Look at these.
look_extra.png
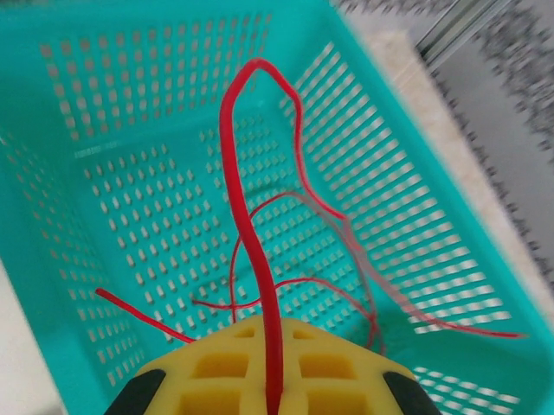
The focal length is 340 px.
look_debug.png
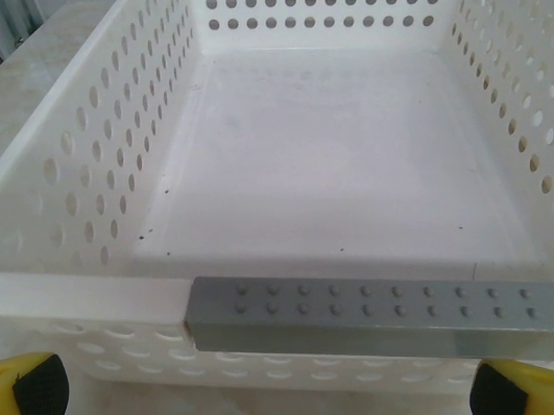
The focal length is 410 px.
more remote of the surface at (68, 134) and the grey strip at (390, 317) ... The surface at (68, 134)
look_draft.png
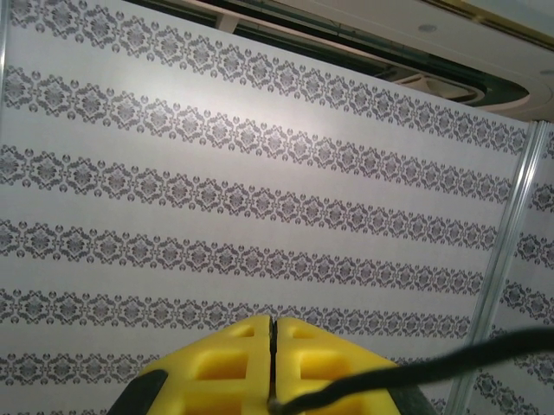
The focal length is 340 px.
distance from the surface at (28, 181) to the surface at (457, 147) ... 0.948 meters
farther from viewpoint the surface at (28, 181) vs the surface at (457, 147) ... The surface at (457, 147)
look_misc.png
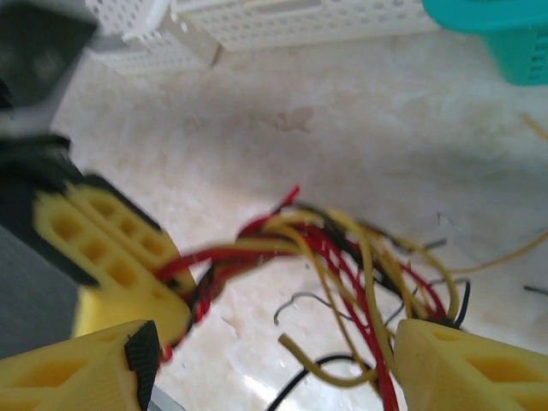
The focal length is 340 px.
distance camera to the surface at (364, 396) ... 0.219 meters
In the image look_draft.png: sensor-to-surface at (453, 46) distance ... 3.106 meters
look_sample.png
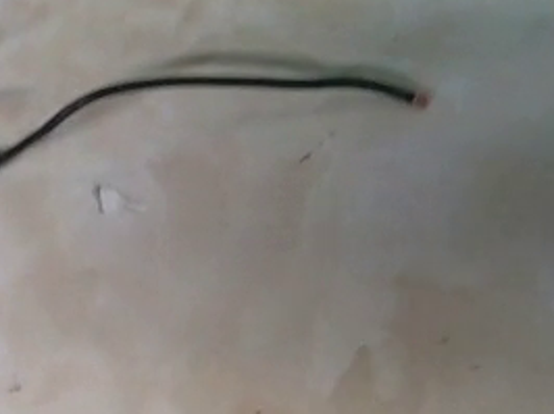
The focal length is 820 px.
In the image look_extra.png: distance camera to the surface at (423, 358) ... 0.286 meters
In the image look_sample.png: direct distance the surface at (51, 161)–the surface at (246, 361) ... 0.077 meters
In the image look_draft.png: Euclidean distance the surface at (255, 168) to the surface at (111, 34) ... 0.360 meters
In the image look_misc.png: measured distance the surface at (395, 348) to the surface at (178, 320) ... 0.073 meters
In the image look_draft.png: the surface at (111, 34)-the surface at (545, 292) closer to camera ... The surface at (111, 34)
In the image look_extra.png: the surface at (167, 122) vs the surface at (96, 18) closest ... The surface at (96, 18)
